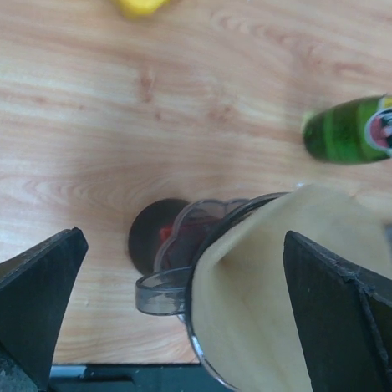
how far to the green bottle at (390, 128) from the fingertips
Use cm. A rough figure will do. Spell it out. twenty-six centimetres
